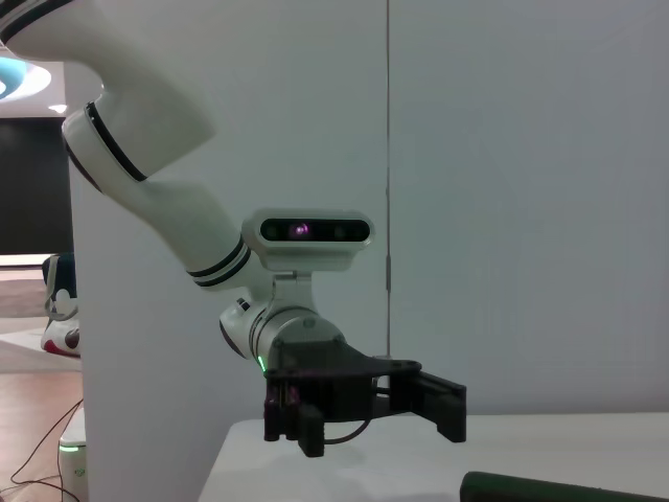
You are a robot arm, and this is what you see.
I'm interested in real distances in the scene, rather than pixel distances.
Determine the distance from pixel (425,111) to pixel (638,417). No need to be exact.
0.45 meters
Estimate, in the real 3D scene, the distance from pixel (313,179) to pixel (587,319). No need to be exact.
0.37 meters
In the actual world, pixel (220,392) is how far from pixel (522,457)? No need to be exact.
0.35 meters
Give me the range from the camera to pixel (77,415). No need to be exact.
2.12 meters
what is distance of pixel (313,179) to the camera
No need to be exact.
0.73 meters
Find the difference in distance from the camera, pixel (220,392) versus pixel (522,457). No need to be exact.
0.11 meters
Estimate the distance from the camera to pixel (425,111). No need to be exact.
0.72 meters
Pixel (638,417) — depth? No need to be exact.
0.77 meters
